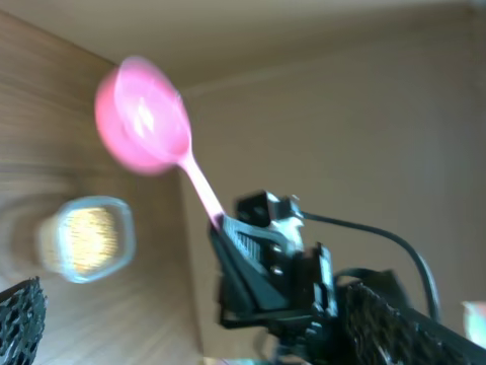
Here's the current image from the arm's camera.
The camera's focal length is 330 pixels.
- From the wrist cam's point of view, where is the pink plastic scoop relative to the gripper's aim, horizontally and vertically?
- 1.6 inches left; 0.6 inches up
- How much does the wrist need to advance for the fingertips to be even with the pink plastic scoop?
- 5.7 inches
